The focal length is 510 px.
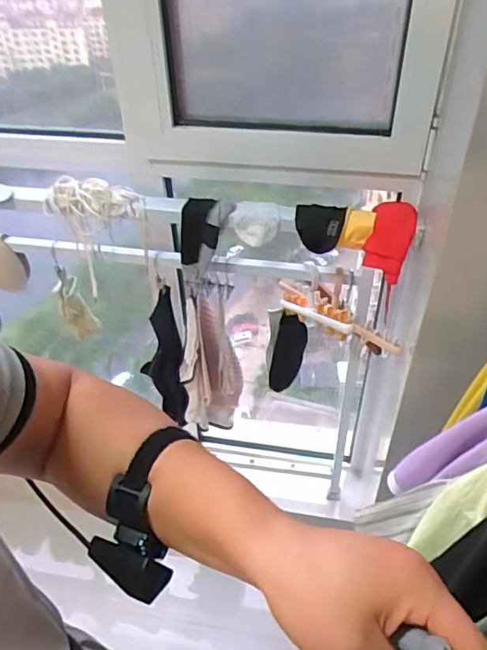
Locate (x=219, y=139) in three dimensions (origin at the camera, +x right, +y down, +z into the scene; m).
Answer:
(-0.047, -0.364, 1.021)

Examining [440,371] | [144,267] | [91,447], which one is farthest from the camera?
[144,267]

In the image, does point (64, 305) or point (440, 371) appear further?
point (64, 305)

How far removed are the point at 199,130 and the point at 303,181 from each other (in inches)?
8.95

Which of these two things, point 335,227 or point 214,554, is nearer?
point 214,554

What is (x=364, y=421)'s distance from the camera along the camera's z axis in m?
1.603

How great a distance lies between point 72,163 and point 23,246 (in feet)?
0.721

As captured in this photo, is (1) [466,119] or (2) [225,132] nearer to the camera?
(1) [466,119]

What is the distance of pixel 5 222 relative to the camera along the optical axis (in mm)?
1125

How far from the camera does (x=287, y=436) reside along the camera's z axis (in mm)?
1796

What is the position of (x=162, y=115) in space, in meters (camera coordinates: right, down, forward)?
(-0.160, -0.411, 1.026)

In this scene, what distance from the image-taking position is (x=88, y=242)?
1.126 meters

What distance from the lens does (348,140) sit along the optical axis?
3.124 feet

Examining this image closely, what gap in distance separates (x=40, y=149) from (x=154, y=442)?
36.41 inches

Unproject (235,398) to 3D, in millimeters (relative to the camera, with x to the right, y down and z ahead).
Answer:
(-22, 195, 1349)

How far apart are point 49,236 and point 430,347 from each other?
2.693 feet

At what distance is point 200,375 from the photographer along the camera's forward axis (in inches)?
49.98

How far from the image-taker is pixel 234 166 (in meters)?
1.046

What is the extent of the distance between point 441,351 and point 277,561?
0.645 metres

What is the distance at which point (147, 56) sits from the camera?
37.94 inches

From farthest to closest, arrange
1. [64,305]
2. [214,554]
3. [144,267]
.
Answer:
[64,305]
[144,267]
[214,554]

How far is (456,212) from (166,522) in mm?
592

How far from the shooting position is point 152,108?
1.021 metres
